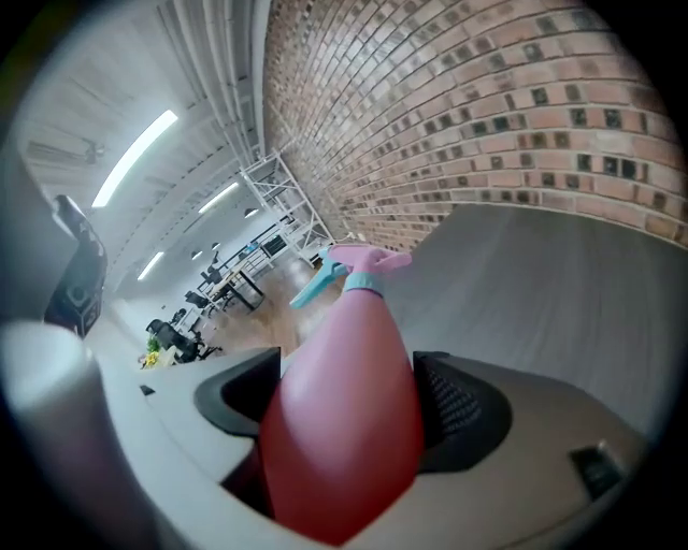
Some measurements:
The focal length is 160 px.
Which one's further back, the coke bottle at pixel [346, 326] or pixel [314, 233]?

Not in this picture

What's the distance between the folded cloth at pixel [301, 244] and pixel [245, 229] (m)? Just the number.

Not in the image

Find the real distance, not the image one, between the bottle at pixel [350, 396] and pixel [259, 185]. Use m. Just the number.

2.99

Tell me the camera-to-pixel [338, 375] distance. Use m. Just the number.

0.06

